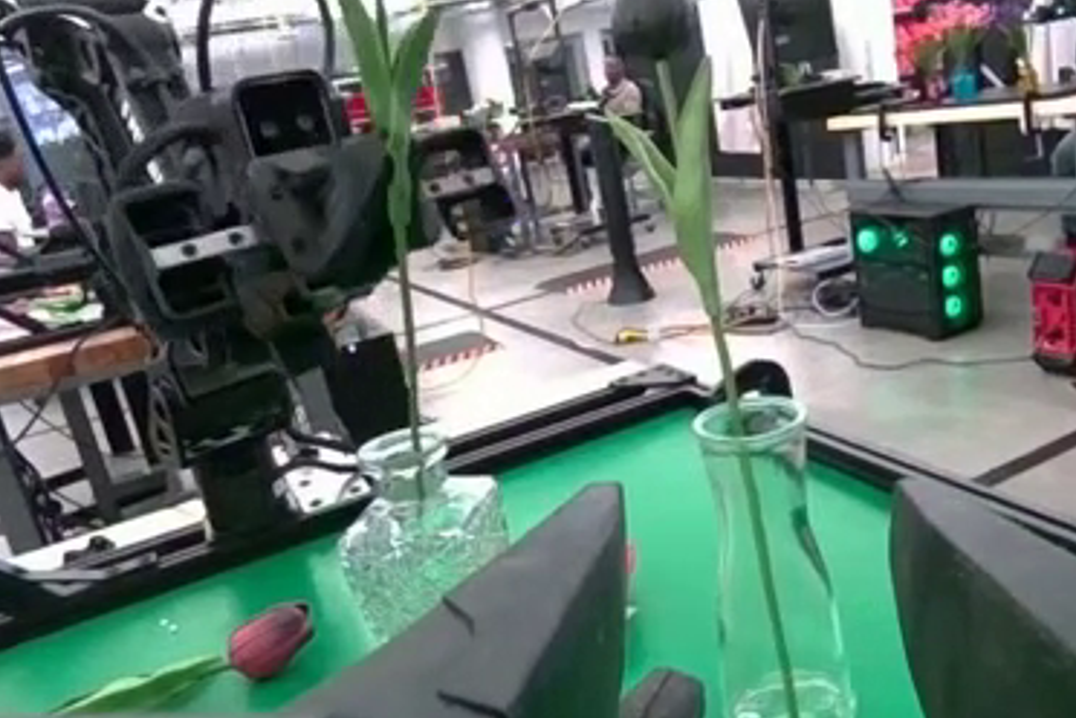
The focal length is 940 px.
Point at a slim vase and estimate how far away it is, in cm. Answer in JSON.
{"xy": [791, 704], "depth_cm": 38.9}
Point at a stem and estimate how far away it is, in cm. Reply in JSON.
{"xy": [753, 493], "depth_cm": 36.9}
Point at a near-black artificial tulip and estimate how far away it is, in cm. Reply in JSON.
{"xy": [660, 707], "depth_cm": 39.0}
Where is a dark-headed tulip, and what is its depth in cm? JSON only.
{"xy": [270, 638], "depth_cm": 50.9}
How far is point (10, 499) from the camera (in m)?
1.73
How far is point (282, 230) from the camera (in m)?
0.42
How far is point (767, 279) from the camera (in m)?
4.34
